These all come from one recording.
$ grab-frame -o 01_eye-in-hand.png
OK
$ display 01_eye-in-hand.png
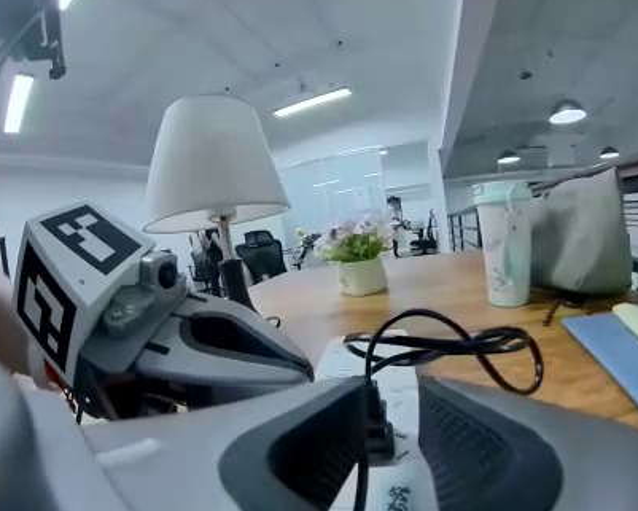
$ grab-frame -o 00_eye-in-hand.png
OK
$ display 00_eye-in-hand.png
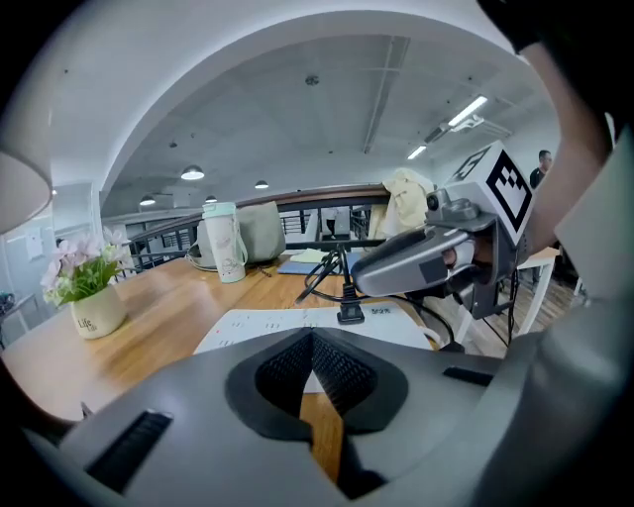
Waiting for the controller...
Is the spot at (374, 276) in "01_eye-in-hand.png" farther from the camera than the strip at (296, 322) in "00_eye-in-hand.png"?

Yes.

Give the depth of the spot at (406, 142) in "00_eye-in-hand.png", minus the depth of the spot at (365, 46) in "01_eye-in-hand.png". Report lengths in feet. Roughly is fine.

2 ft.

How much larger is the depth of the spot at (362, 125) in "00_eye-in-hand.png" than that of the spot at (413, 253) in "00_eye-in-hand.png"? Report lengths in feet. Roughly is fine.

~10 ft.

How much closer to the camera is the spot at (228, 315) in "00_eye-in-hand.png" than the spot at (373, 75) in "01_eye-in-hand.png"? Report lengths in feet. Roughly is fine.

11 ft.

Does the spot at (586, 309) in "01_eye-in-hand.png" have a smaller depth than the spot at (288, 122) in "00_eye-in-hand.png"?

Yes.

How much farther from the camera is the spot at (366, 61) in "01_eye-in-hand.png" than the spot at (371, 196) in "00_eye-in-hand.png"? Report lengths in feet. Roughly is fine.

9 ft.

